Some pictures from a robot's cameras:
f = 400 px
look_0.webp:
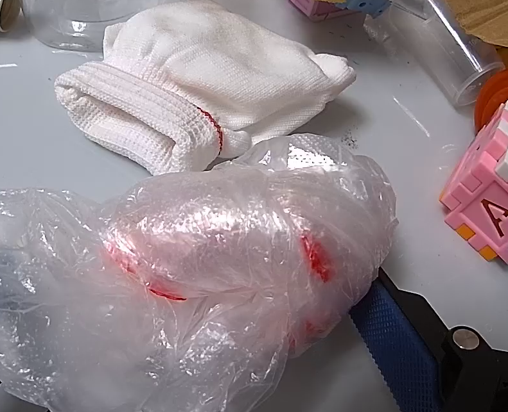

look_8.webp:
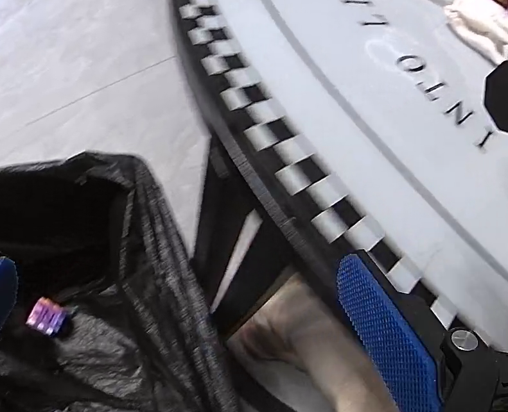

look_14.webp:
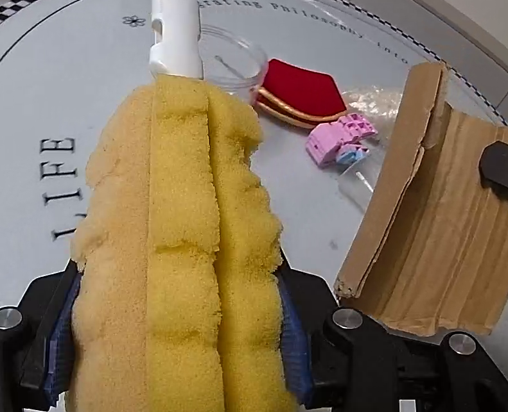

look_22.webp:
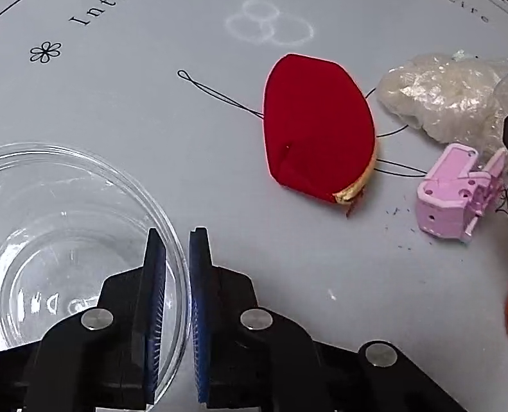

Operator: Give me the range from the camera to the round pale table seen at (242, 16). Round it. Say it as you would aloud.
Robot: twenty-six centimetres
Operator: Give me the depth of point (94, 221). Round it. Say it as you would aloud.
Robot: fifteen centimetres
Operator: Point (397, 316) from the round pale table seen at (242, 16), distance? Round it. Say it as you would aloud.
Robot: twenty-two centimetres
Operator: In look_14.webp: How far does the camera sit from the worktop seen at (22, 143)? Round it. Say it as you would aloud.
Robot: twenty-two centimetres
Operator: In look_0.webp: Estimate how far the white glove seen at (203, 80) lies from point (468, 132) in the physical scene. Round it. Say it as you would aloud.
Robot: twelve centimetres
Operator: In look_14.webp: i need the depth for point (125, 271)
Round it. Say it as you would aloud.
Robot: eight centimetres
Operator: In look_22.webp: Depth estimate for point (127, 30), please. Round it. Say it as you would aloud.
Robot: twenty-four centimetres
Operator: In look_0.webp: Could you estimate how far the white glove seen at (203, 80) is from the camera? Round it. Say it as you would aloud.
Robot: twelve centimetres
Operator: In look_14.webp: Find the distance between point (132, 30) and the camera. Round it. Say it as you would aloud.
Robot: thirty-three centimetres
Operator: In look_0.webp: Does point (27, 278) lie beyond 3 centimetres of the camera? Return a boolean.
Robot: true
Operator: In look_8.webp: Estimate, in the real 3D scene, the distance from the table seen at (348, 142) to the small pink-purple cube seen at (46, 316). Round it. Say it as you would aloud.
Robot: forty-two centimetres
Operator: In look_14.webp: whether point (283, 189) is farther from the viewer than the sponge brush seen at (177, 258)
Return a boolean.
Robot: true
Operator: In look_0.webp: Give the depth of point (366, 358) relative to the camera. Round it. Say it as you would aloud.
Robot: eleven centimetres
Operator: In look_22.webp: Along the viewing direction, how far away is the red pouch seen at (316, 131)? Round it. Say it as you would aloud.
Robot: eighteen centimetres
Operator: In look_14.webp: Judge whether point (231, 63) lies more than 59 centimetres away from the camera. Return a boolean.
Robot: false
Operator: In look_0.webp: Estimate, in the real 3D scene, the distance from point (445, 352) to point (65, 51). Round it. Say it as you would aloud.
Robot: seventeen centimetres
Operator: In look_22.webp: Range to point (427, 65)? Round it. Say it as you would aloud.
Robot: twenty-one centimetres
